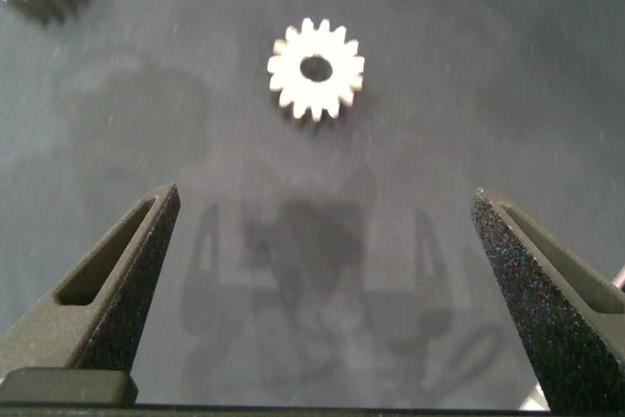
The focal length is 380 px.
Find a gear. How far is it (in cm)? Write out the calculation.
Pixel: (315, 65)
Endpoints: (311, 111), (319, 24)
Size in the image = √((319 − 311)² + (111 − 24)²) = 87 px
Real size ≈ 3.9 cm
Distance from the camera = focal length × real size ÷ size in the image = 380 × 3.9 ÷ 87 = 17.0 cm
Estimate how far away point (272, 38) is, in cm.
18.8
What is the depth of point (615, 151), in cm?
19.8
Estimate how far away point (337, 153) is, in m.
0.19
